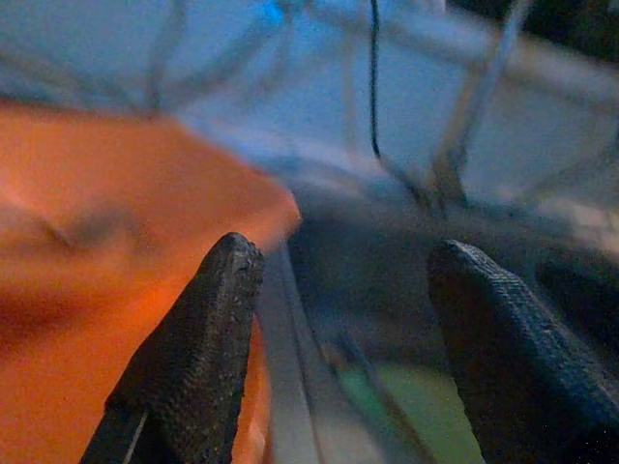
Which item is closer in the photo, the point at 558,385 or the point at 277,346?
the point at 558,385

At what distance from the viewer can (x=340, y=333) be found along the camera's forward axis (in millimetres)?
492

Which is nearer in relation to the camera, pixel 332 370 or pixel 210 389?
pixel 210 389

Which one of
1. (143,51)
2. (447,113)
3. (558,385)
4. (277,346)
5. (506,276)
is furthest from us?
(447,113)

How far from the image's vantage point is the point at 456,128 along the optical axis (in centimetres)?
49.6

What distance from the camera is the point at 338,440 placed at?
0.591 ft

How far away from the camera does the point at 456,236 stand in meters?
0.49

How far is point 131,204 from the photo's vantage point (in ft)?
0.79

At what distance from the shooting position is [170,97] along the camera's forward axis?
1.458 feet

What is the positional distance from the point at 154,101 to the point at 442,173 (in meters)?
0.35

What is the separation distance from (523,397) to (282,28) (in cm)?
46.2

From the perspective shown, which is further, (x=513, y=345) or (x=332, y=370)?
(x=332, y=370)

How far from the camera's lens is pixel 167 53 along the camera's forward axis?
0.42 meters

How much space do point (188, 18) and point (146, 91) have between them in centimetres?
9.1

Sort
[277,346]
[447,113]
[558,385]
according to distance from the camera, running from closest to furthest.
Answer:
[558,385]
[277,346]
[447,113]

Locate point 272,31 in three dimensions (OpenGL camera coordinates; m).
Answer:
(-0.046, 0.234, -0.435)

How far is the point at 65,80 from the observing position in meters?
0.41

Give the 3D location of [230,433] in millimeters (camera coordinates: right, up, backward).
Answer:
(-15, -37, -73)

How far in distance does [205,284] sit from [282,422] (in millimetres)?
124

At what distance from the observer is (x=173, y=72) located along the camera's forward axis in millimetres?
430

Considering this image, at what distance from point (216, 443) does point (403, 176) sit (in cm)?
50.5

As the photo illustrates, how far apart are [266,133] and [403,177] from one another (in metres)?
0.20

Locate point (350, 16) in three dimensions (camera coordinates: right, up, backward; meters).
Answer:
(0.044, 0.256, -0.443)
